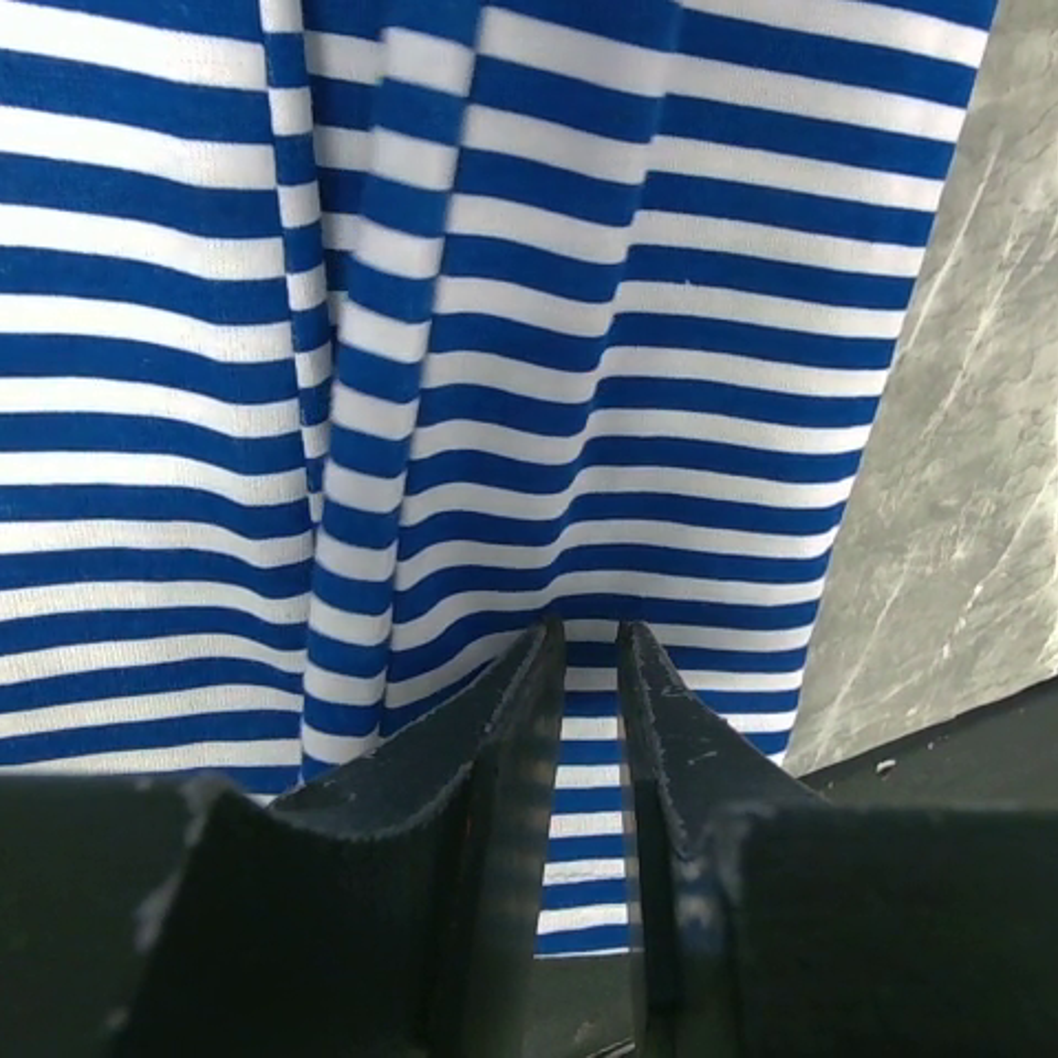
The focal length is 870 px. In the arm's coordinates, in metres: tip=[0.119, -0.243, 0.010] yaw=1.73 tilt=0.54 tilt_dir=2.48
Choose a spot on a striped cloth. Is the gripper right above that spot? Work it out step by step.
Striped cloth: at (585, 254)
Going straight down, the gripper lands at: (584, 637)
Error right in the picture: about 0.000 m
Error up in the picture: about 0.064 m
Picture right, in the arm's axes = (cos(yaw), sin(yaw)) = (cos(1.73), sin(1.73)) = (-0.159, 0.987)
Picture up, in the arm's axes = (-sin(yaw), cos(yaw)) = (-0.987, -0.159)
Move = error right * picture right + error up * picture up = 0.000 * (-0.159, 0.987) + 0.064 * (-0.987, -0.159) = (-0.063, -0.010) m
Goal = tip + move = (0.119, -0.243) + (-0.063, -0.010) = (0.056, -0.253) m
Length of the move = sqrt((-0.063)^2 + (-0.010)^2) = 0.064 m
Lined up (within 0.02 m)? 0.064 >= 0.02, so no
